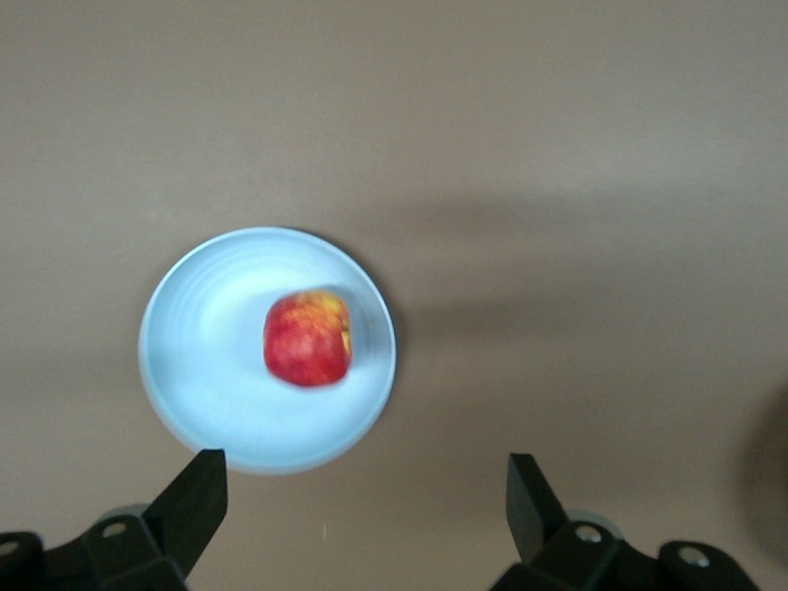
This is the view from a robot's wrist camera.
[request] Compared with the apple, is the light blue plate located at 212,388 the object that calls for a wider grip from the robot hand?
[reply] yes
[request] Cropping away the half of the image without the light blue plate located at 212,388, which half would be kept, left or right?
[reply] left
